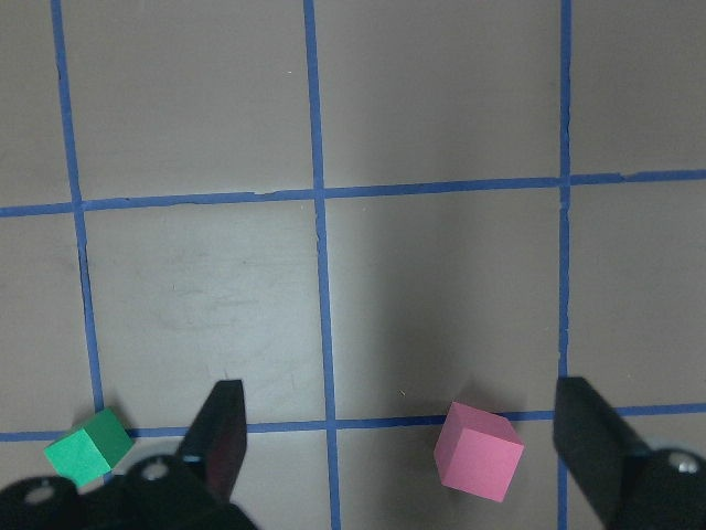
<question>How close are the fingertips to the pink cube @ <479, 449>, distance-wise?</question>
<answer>0.350 m.</answer>
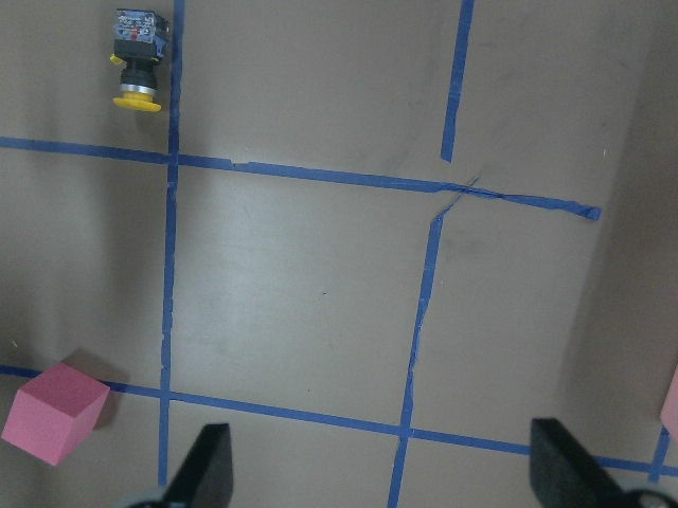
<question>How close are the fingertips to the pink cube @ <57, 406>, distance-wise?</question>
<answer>0.404 m.</answer>
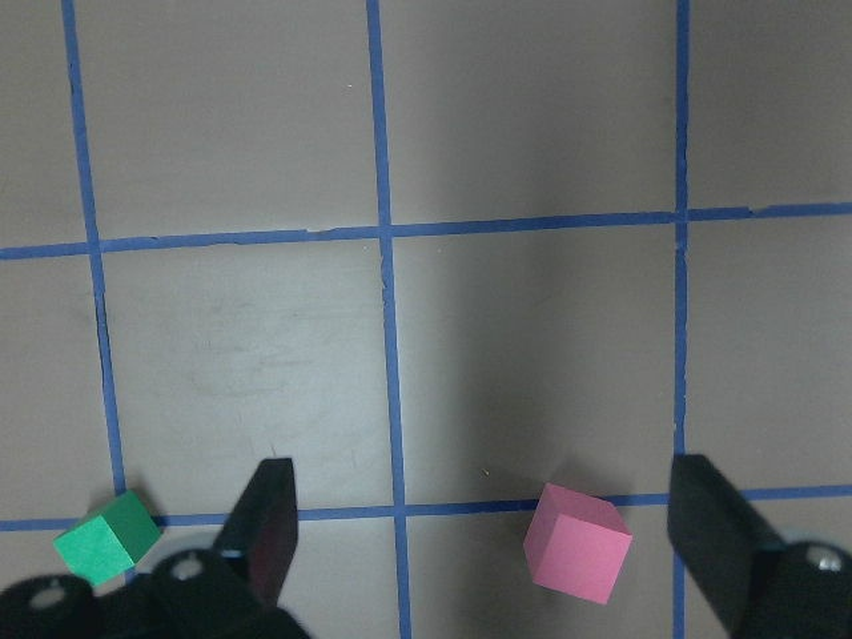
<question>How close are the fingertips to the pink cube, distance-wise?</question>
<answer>0.349 m.</answer>
